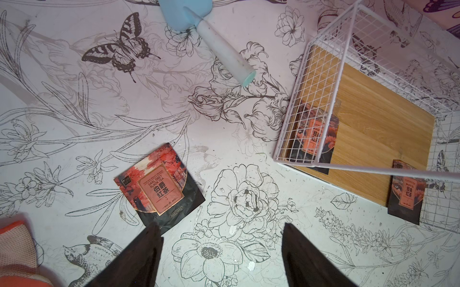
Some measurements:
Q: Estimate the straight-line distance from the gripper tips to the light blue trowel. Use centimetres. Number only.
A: 25.9
